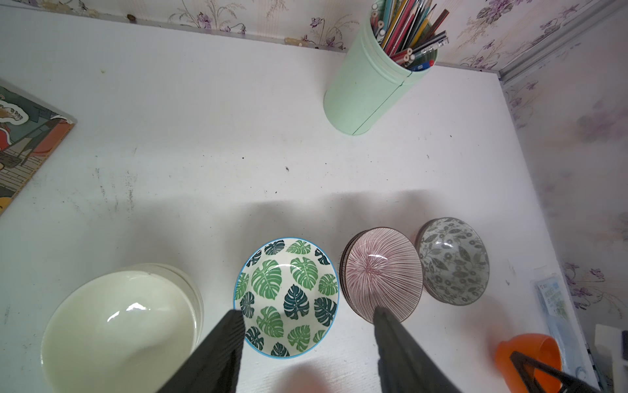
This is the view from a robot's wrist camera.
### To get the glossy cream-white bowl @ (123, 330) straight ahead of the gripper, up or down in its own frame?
down

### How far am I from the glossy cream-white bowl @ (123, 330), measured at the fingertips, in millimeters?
241

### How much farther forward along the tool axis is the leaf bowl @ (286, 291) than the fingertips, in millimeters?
145

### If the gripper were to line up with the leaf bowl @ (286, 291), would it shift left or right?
left

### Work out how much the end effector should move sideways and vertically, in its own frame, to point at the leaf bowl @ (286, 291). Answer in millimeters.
left by 31, then down by 153

